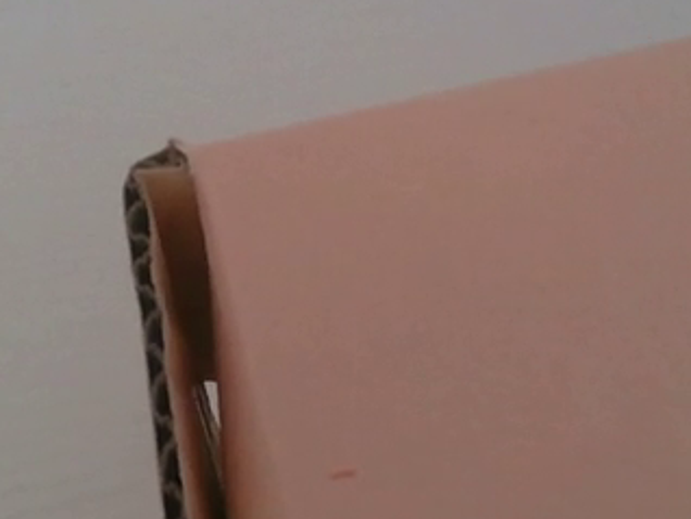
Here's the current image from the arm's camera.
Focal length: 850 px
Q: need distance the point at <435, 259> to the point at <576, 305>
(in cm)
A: Estimated: 1.1 cm.
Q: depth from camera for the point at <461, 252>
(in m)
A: About 0.068 m from the camera.
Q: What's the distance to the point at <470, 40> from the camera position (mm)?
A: The point at <470, 40> sits about 176 mm away.
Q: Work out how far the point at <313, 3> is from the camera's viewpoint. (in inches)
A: Roughly 6.7 in.
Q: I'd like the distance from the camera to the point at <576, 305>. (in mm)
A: Approximately 67 mm.
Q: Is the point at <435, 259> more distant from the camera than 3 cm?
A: Yep
